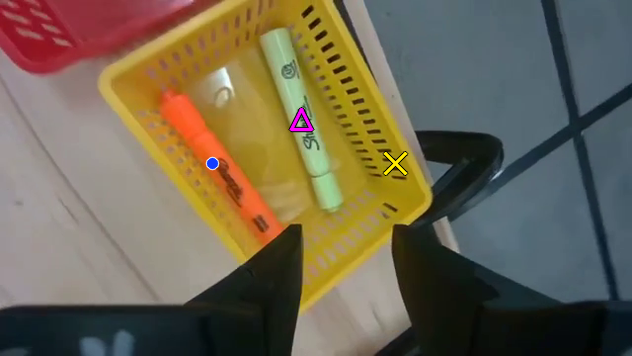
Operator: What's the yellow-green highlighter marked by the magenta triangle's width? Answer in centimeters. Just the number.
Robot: 1.6
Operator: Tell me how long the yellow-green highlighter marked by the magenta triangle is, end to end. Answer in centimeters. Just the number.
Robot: 12.1
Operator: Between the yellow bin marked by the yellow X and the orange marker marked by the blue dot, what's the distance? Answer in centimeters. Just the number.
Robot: 11.0
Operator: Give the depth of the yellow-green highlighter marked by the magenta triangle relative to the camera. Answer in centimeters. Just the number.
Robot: 20.3
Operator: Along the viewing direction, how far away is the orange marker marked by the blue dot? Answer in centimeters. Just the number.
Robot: 18.8
